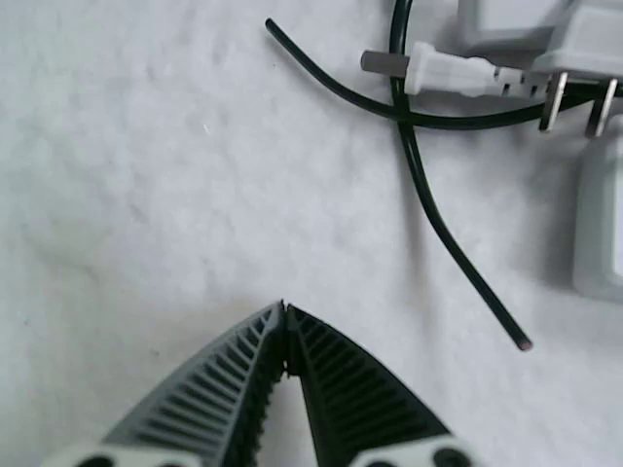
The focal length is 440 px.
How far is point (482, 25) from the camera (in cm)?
12.6
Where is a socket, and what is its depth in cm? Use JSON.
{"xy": [599, 224], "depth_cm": 12.1}
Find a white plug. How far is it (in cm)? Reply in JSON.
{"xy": [453, 73], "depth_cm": 12.6}
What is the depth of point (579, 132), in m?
0.138
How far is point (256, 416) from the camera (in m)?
0.093
